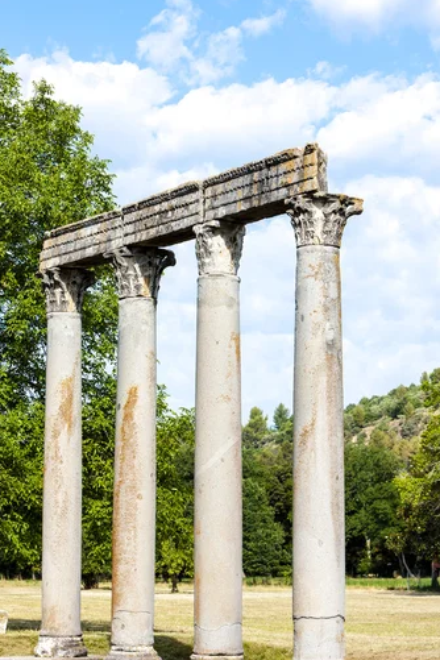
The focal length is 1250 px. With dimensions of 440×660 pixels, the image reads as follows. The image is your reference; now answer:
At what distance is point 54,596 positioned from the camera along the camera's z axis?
2800 cm

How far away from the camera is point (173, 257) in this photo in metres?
27.4

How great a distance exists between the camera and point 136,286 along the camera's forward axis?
87.9 feet

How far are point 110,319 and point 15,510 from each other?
7081mm

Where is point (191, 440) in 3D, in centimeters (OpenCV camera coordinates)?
(-96, 377, 4261)

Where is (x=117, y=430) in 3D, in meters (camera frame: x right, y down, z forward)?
(-2.14, 2.10, 26.29)

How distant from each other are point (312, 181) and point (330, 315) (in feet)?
7.88

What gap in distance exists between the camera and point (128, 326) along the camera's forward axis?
2661 centimetres

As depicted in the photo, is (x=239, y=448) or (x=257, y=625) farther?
(x=257, y=625)

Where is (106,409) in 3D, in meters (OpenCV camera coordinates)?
(-3.78, 2.62, 41.50)

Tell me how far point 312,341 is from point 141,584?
724 centimetres

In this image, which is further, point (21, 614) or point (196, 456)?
point (21, 614)

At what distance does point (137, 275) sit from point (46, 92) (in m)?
20.1

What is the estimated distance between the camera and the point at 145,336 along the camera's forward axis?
26.5m

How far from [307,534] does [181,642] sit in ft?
49.3

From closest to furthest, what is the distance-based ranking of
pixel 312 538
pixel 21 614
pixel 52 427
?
pixel 312 538
pixel 52 427
pixel 21 614

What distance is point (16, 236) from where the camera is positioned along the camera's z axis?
4064 centimetres

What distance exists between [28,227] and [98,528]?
32.8ft

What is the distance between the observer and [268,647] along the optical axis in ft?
109

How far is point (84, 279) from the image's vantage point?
2969 cm

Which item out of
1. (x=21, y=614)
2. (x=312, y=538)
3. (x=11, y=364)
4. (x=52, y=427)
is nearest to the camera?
(x=312, y=538)

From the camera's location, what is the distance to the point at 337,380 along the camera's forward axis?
2155 cm

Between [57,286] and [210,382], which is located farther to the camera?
[57,286]
